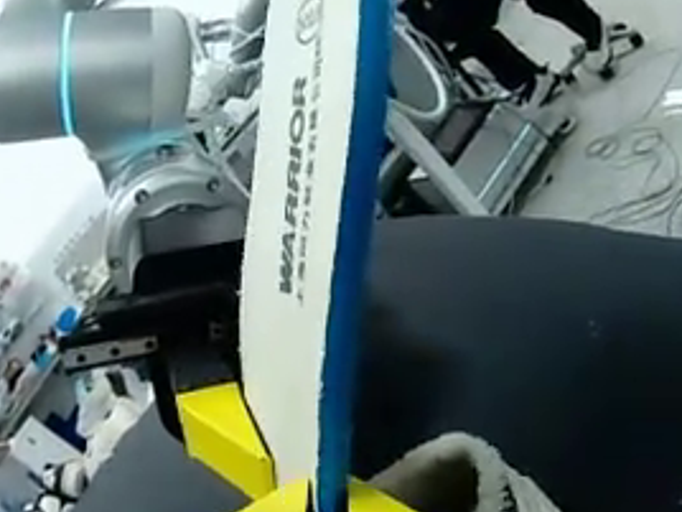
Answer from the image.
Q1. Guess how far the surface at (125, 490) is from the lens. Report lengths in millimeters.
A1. Approximately 483 millimeters.

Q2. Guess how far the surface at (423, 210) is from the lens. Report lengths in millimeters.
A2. Approximately 1972 millimeters.

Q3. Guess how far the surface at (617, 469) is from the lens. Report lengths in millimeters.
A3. Approximately 152 millimeters.

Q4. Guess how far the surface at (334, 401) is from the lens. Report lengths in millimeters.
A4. Approximately 97 millimeters.

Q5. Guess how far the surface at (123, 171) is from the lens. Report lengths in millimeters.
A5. Approximately 343 millimeters.

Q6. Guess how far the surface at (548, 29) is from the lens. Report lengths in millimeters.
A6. Approximately 2494 millimeters.

